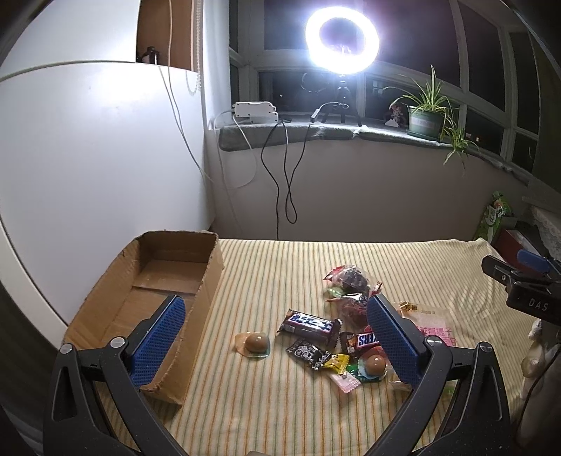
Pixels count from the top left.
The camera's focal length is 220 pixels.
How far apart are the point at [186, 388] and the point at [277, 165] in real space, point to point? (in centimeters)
61.2
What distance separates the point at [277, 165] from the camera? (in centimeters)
64.6
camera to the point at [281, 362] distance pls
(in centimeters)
21.8
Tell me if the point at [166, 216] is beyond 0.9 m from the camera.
no
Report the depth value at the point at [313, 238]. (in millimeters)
765
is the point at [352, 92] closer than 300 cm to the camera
yes
